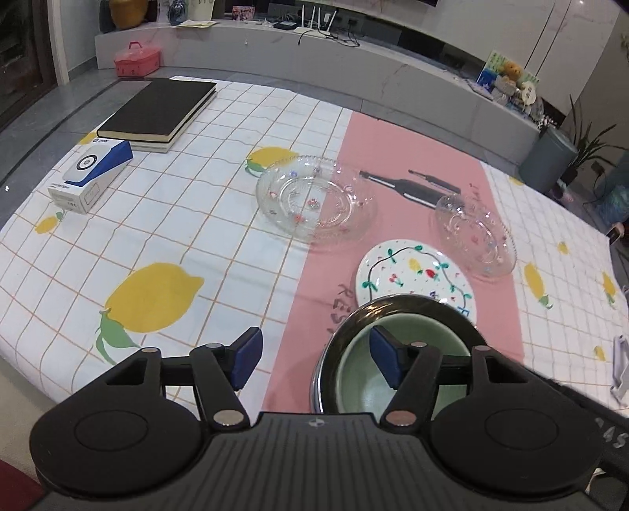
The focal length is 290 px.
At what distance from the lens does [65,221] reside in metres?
0.261

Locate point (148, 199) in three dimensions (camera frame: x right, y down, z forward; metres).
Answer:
(-0.199, -0.075, 0.303)

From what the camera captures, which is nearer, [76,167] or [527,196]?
[76,167]

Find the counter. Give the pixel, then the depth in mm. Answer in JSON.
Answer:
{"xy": [164, 219], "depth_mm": 291}

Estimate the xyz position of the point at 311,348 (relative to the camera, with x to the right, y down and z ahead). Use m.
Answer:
(-0.003, 0.074, 0.248)

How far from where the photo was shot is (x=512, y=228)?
0.414 meters

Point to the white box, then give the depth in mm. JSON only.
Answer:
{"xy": [88, 179], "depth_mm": 264}

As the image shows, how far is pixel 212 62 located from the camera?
1352 millimetres

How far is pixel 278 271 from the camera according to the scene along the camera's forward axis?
284 mm

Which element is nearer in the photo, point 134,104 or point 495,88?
point 134,104

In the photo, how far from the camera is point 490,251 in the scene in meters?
0.363

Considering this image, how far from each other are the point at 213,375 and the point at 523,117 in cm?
195.8

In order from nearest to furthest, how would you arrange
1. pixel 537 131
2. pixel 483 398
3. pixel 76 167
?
pixel 483 398 < pixel 76 167 < pixel 537 131

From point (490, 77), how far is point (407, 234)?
168.8cm

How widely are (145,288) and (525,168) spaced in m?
1.908

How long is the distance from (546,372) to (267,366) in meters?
0.346

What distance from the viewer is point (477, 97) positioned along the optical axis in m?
1.238

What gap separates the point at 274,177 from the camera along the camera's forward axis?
0.350 metres

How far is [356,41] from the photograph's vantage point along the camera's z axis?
49.81 inches
